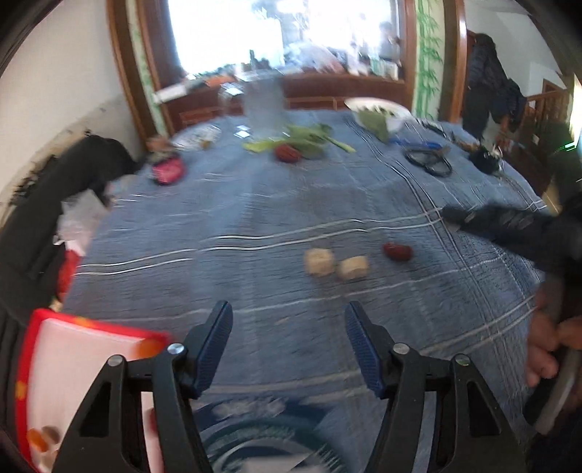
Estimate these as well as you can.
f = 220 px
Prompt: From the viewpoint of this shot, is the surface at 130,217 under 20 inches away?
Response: Yes

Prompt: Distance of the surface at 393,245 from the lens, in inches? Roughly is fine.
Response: Roughly 8 inches

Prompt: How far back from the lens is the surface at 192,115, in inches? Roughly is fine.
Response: Roughly 36 inches

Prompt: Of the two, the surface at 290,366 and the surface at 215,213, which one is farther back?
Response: The surface at 215,213

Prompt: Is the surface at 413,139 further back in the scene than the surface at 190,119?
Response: No

